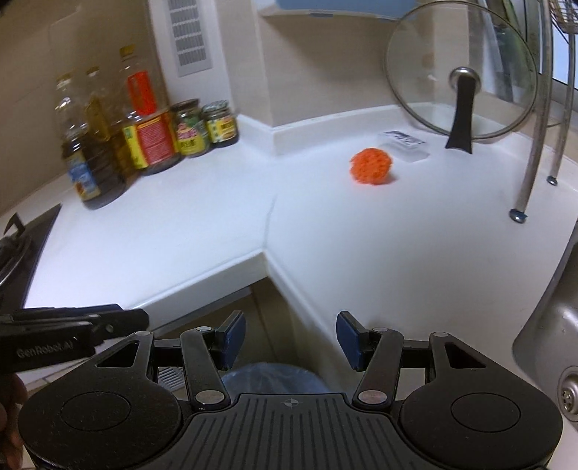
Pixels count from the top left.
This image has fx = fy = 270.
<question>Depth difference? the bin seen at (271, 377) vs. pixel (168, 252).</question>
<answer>The bin seen at (271, 377) sits 0.104 metres further back.</answer>
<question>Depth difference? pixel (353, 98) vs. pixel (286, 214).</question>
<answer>Pixel (353, 98) sits 0.151 metres further back.</answer>
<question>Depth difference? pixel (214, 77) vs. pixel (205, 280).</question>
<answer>Pixel (214, 77) sits 0.280 metres further back.</answer>
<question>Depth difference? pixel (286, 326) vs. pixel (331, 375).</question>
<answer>Pixel (286, 326) sits 0.095 metres further back.</answer>
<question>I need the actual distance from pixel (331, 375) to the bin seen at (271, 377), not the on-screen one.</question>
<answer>~0.133 metres</answer>
